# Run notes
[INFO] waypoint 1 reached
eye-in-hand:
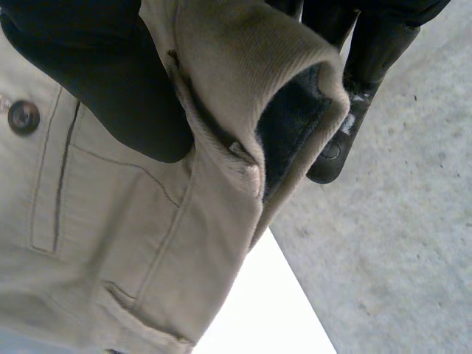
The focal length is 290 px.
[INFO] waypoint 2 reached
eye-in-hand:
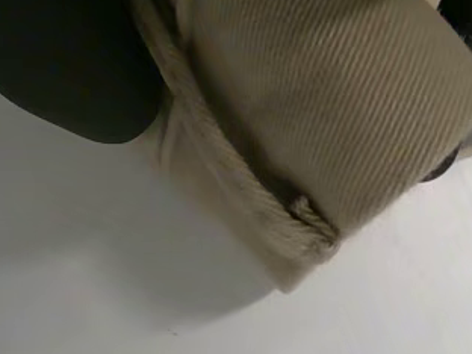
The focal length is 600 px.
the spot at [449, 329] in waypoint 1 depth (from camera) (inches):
22.4
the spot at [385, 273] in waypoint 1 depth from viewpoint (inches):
24.4
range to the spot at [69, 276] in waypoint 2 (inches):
5.1
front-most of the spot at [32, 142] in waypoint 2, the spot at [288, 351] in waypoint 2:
spot at [32, 142] in waypoint 2
